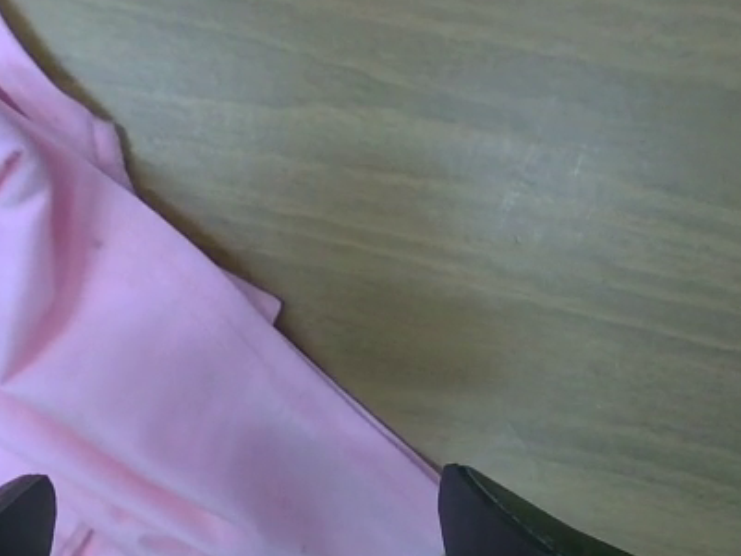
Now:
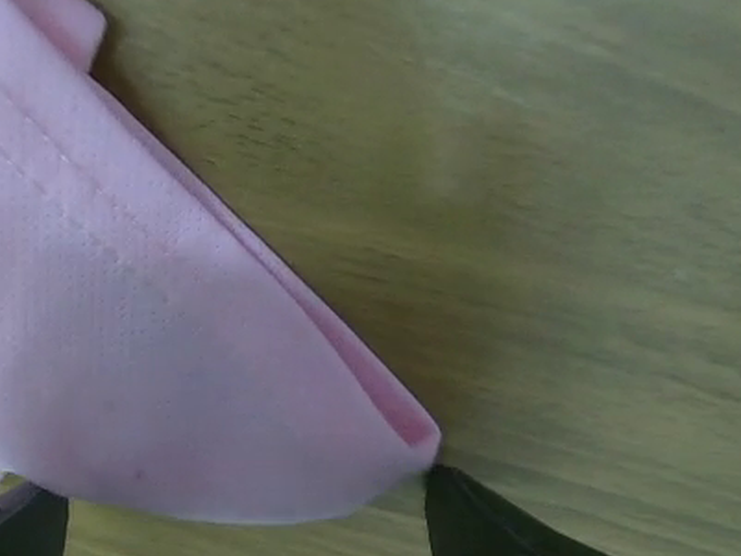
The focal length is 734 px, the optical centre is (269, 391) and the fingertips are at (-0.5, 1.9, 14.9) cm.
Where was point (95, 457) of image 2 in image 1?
[271, 534]
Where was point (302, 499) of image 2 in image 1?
out of view
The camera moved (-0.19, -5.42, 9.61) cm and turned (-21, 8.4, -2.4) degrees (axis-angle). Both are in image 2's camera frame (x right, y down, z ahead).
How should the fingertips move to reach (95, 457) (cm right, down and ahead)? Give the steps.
Match in image 1: (271, 534)
Lens distortion: small
Corrected for the turn = (271, 534) rotated by (21, -8.4, 2.4) degrees = (161, 259)
Parallax in y = 259 − 457 = -198 px
Pixels from centre = 259 − 391 = -132 px
Depth = (focal length × move down − pixels from centre × move ahead) ÷ parallax = (734 × (-5.42) − (-132) × 9.61) ÷ (-198) = (-3978.28 − (-1268.52)) ÷ (-198) = -2709.76 ÷ (-198) = 13.7 cm
Right of the camera = (x − centre x) × depth ÷ focal length = (95 − 269) × 13.7 ÷ 734 = -3.2 cm
Down from the camera = (y − centre y) × depth ÷ focal length = (457 − 391) × 13.7 ÷ 734 = 1.2 cm
Offset = (right, down, depth) − fingertips = (-3.2, 1.2, 13.7) − (-0.5, 1.9, 14.9) = (-2.7, -0.7, -1.2) cm
Between the fingers? maybe
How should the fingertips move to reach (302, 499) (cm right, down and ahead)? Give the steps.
Match in image 1: out of view, so can't triangulate
Depth by eye ≈ 14.9 cm
Right of the camera = (x − centre x) × depth ÷ focal length = (302 − 269) × 14.9 ÷ 734 = 0.7 cm
Down from the camera = (y − centre y) × depth ÷ focal length = (499 − 391) × 14.9 ÷ 734 = 2.2 cm
Offset = (right, down, depth) − fingertips = (0.7, 2.2, 14.9) − (-0.5, 1.9, 14.9) = (1.2, 0.3, 0.0) cm
Between the fingers? yes
